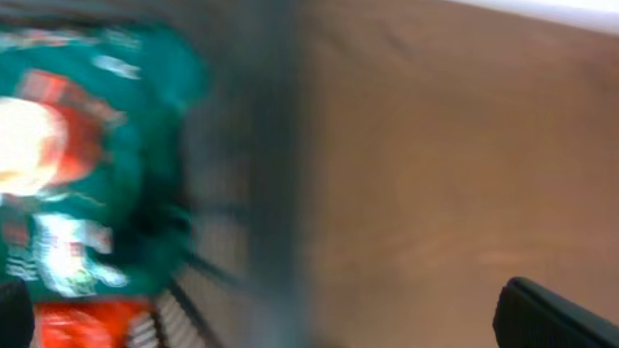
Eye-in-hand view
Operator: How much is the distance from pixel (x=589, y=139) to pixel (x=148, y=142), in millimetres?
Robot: 590
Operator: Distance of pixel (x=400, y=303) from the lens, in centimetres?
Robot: 48.3
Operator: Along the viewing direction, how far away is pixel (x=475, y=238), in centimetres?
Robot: 52.4
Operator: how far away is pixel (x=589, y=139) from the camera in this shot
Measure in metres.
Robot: 0.603
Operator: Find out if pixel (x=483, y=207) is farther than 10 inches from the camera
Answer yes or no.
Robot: Yes.
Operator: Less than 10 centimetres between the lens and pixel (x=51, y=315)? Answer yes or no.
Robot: No.
